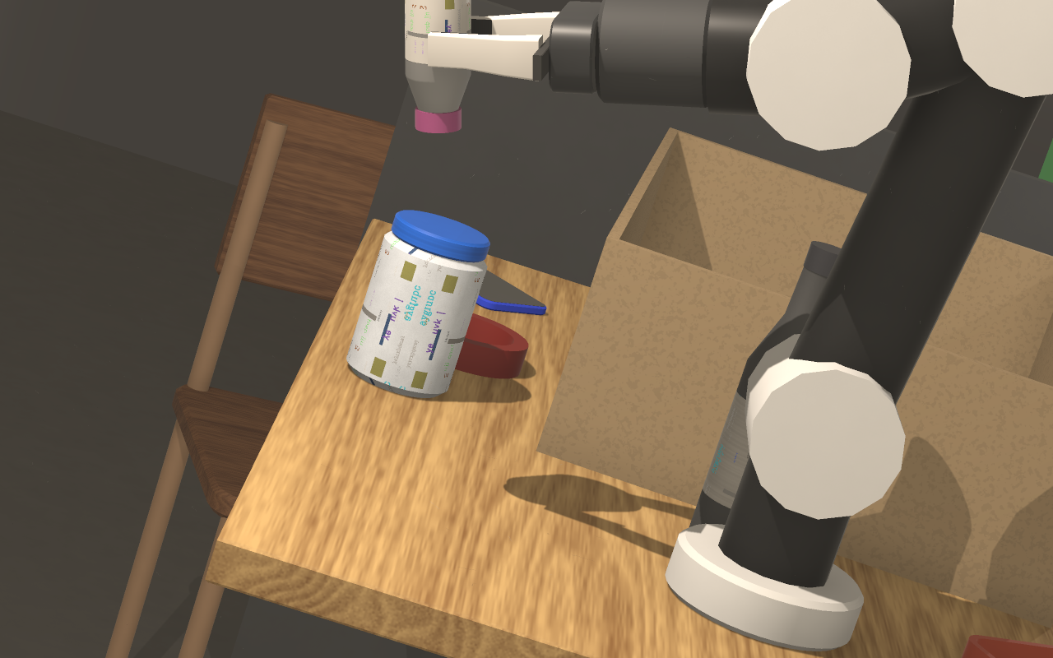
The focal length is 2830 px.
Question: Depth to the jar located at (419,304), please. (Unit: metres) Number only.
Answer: 2.10

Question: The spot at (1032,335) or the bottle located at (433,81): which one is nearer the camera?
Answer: bottle located at (433,81)

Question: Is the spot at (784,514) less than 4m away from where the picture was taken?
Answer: yes

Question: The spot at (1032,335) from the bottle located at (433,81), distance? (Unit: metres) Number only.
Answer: 0.99

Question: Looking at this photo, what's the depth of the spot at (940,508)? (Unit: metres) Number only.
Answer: 2.07

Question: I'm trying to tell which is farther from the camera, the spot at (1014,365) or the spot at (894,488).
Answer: spot at (1014,365)

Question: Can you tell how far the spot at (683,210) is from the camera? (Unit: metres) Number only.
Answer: 2.64

